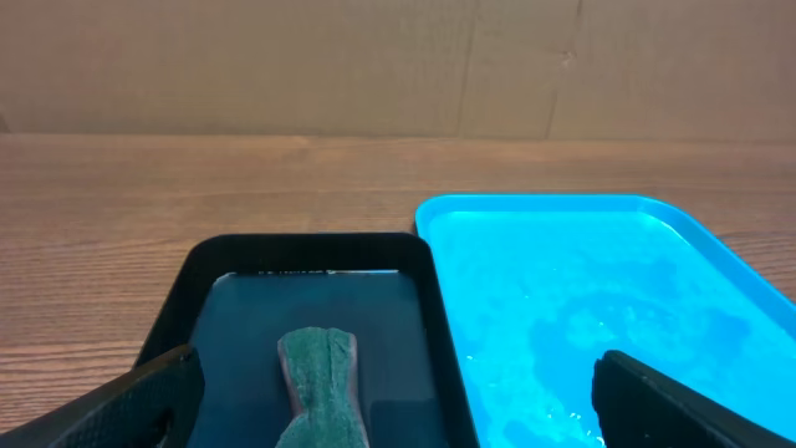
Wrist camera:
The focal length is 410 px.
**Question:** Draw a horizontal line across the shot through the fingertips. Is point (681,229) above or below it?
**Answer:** above

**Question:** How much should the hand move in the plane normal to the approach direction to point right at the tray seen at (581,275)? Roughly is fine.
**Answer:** right 0.17 meters, down 0.13 meters

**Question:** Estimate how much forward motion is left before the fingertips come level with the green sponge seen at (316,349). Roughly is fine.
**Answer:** 0.12 meters

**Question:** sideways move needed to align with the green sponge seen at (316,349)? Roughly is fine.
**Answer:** left 0.05 meters

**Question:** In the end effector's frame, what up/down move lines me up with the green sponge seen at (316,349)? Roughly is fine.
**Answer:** down 0.11 meters

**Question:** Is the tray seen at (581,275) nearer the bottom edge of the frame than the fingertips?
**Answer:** no

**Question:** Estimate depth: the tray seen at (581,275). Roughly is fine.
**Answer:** 0.37 meters

